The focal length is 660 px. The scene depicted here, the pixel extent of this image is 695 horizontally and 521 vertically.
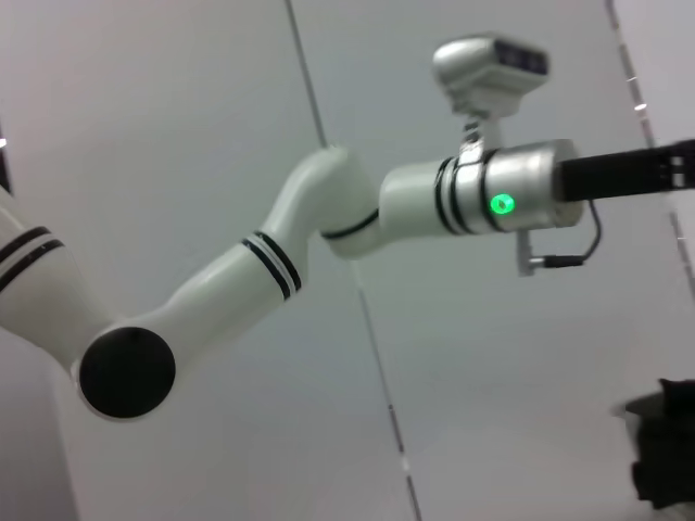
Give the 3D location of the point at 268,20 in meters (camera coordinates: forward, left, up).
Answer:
(0.835, 0.109, 0.306)

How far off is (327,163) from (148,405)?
0.21 meters

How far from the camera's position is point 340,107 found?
82.9 centimetres

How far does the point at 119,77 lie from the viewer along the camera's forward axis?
0.83 m

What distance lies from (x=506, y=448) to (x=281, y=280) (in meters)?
0.45

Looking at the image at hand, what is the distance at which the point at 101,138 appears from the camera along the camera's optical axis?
823mm

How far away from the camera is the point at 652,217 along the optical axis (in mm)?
827

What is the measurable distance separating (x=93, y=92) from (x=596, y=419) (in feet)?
2.43

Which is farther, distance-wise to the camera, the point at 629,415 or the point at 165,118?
the point at 165,118

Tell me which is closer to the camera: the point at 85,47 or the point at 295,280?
the point at 295,280

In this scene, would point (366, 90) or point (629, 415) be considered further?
point (366, 90)

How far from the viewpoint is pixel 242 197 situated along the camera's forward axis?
0.82 metres

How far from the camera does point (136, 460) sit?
0.79m

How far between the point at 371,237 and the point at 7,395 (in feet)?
5.23

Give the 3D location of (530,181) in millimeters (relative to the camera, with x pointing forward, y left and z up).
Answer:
(423, -113, 52)

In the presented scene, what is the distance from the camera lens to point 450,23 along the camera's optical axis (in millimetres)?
836

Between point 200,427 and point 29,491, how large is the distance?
56.06 inches

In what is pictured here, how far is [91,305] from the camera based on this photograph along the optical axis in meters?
0.46

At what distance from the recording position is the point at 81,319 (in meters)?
0.46

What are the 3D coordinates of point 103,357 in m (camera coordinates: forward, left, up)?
(0.442, 0.168, -0.064)

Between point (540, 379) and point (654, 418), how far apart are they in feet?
1.20
